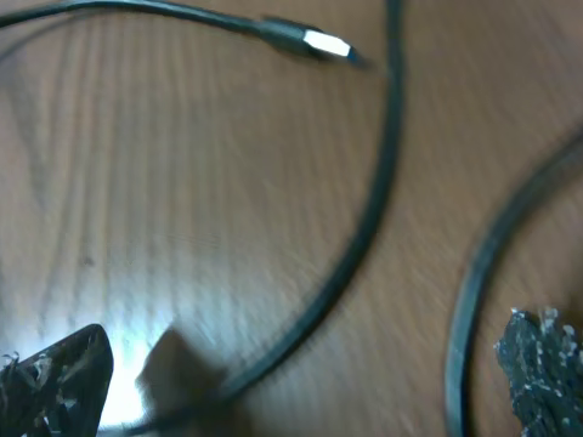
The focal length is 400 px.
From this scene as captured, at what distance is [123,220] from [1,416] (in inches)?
2.78

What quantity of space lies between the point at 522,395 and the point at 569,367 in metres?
0.02

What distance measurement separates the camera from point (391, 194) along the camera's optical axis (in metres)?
0.12

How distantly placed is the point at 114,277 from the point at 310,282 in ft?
0.20

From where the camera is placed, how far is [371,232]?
113 mm

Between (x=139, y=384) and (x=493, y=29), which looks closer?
(x=139, y=384)

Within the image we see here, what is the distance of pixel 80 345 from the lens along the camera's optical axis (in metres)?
0.09

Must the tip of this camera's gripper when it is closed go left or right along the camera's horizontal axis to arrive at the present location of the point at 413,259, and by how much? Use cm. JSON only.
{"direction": "right", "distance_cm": 3.3}

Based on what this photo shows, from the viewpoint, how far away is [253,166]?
126 mm

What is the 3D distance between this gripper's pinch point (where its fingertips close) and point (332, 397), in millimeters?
16

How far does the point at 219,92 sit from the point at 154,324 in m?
0.08

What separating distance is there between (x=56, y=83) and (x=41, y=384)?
0.400ft

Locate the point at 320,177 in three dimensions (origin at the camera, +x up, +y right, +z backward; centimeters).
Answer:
(1.3, 0.9, -12.1)

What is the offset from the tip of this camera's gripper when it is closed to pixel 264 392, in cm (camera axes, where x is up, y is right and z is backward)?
(-1.1, -0.8, -0.8)

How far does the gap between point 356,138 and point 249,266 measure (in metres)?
0.05

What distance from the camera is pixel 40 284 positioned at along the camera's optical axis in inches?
4.82

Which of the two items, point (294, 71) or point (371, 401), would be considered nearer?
point (371, 401)

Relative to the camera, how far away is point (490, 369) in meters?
0.10

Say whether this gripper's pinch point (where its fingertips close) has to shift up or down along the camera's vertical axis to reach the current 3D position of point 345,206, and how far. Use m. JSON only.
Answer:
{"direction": "up", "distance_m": 0.038}

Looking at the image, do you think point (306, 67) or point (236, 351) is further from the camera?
point (306, 67)

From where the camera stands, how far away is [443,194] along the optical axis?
11.4cm

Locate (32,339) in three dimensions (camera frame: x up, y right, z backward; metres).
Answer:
(-0.036, -0.077, -0.117)

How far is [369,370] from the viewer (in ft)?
0.33

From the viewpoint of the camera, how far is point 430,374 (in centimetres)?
9.9

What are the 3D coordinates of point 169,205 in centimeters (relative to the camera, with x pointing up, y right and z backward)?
(0.4, -3.9, -12.5)
